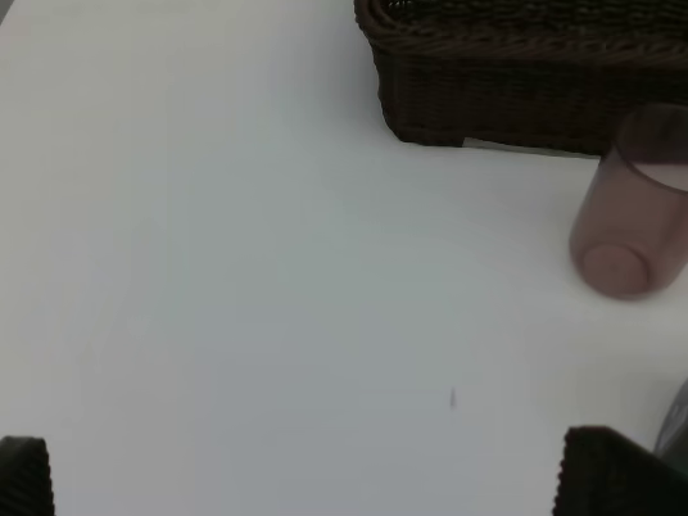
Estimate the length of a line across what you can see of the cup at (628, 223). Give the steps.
Real span ≈ 10.8 cm
Edge pixels: (628, 114), (628, 299)
Span in pixels = 299 - 114 = 185 px
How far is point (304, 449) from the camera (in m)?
0.395
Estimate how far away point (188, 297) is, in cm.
45.3
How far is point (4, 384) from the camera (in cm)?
41.4
